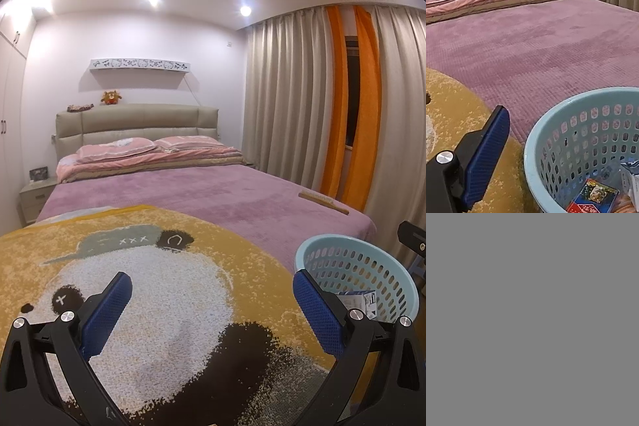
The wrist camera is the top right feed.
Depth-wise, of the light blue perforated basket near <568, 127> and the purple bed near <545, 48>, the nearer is the light blue perforated basket.
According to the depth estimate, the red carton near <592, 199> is 345 millimeters from the camera.
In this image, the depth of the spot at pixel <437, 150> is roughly 268 millimeters.
